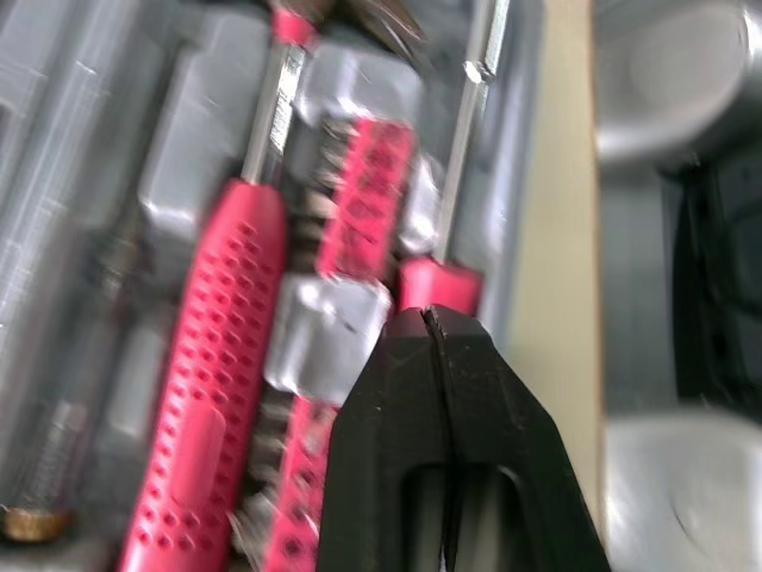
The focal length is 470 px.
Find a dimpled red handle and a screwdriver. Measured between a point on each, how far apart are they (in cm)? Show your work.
Dimpled red handle: pixel (181, 524), depth ≈ 10.3 cm
Screwdriver: pixel (430, 280), depth ≈ 12.3 cm
Offset across the image ≈ 7.8 cm
Depth offset = 12.3 − 10.3 = 2.0 cm
Total distance = √(offset across the image² + depth offset²) = √(7.8² + 2.0²) = 8.1 cm
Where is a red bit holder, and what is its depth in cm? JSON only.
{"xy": [355, 247], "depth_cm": 12.5}
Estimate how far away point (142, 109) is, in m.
0.125
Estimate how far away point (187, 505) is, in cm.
10.4
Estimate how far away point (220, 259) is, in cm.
11.7
